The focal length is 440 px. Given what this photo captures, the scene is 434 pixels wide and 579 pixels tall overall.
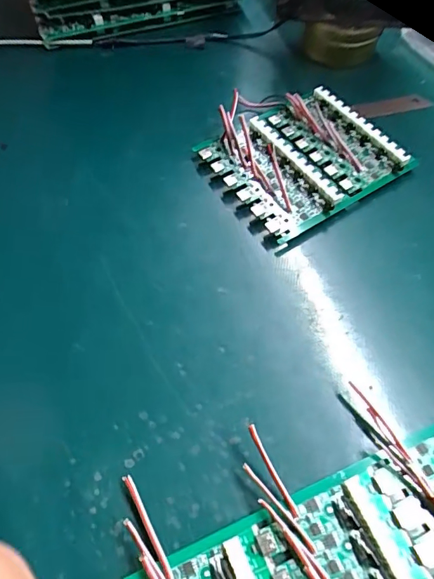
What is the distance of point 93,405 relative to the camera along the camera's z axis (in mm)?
237

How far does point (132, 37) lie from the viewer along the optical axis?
1.253ft

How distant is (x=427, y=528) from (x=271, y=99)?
0.298 meters

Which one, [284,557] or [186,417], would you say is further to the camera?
[186,417]

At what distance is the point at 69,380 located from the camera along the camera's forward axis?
247mm

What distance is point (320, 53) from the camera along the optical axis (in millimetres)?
366

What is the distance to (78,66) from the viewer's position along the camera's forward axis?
15.80 inches

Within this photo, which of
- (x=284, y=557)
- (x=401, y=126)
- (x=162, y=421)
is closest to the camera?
(x=284, y=557)

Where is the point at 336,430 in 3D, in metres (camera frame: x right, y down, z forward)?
(0.063, 0.074, 0.228)

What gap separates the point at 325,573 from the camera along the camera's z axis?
0.194m

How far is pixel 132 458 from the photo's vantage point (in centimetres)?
22.2

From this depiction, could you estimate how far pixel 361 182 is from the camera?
0.978 ft

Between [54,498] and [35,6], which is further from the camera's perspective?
[35,6]

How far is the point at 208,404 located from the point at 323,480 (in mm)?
69

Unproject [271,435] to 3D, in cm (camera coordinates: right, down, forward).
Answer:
(2.8, 7.6, 22.6)

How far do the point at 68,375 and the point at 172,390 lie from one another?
6.2 cm

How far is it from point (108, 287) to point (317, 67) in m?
0.263

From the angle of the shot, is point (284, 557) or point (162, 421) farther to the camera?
point (162, 421)

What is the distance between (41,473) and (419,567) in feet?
0.602

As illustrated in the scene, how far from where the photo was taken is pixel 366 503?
20.3 centimetres

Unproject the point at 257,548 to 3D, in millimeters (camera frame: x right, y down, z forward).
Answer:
(18, 118, 200)

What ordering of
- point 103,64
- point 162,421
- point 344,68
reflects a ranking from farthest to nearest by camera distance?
point 103,64
point 344,68
point 162,421

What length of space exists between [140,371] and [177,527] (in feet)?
0.267
